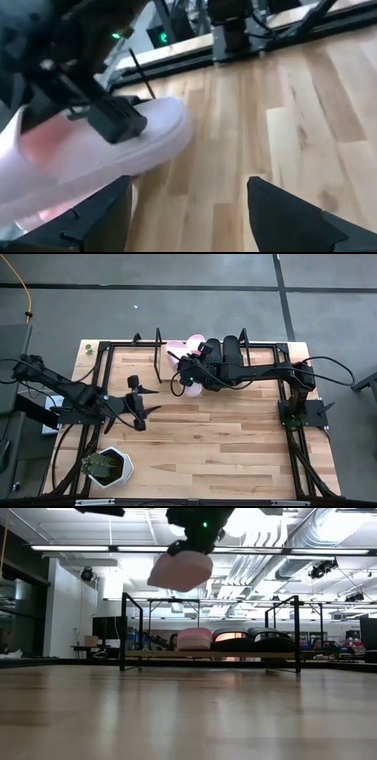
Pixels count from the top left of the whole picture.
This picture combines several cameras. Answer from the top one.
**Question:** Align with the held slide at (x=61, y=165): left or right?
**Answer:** Left.

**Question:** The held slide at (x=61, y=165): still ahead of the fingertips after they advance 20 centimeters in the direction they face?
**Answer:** no

